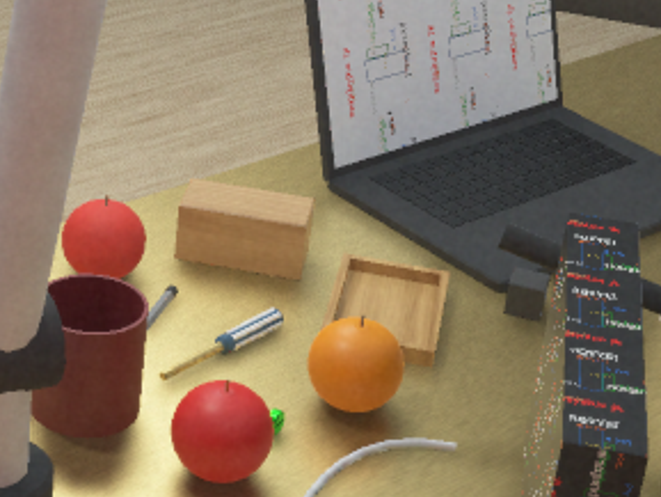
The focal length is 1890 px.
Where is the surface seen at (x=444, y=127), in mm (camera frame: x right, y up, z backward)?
(113, 121, -1894)

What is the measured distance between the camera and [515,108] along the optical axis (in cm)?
196.1

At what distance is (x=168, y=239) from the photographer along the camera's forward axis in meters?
1.69

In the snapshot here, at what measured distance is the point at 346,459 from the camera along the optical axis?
141.9cm

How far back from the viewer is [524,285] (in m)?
1.63

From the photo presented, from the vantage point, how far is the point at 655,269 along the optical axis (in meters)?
1.75

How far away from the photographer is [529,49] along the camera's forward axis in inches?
77.27

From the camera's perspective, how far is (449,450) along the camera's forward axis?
145.3cm

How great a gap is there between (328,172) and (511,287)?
0.820 feet

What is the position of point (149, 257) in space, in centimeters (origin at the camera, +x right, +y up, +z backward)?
(-15.8, -0.8, -165.3)

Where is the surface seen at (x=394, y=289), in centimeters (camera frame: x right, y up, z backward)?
(5.5, -3.5, -165.1)

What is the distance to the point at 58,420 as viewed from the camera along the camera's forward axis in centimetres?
140.6

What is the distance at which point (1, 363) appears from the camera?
1.23 metres
